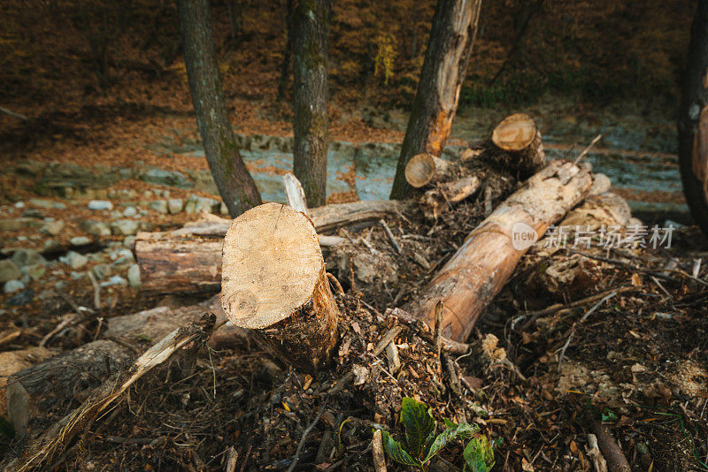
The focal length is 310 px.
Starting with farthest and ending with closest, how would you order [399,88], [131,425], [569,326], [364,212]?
[399,88] > [364,212] > [569,326] > [131,425]

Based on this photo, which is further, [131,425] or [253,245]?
[131,425]

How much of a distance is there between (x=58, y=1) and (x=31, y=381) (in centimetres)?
992

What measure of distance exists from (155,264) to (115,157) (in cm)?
556

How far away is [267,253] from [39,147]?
8349mm

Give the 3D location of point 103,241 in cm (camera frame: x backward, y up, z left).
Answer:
(-543, -10, 439)

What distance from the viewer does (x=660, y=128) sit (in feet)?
26.6

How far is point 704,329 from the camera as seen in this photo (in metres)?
2.20

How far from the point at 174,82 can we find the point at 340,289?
844 centimetres

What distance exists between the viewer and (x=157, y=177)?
276 inches

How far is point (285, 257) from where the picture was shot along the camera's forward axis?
4.80ft

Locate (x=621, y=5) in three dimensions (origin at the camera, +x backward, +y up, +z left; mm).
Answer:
(-8297, 6187, -7184)

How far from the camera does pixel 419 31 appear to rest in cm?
833

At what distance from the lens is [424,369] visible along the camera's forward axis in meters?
1.83

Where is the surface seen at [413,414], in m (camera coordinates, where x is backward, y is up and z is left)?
(-1.47, -0.85, -0.28)

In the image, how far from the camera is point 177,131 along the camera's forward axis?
7383 mm

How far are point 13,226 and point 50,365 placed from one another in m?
4.86

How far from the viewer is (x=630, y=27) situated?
8.28m

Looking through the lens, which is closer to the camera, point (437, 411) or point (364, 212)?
point (437, 411)

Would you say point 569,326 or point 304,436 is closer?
point 304,436

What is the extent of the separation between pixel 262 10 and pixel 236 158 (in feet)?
22.5

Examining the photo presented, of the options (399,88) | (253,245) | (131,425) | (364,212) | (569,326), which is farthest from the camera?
(399,88)

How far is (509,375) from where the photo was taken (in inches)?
89.1
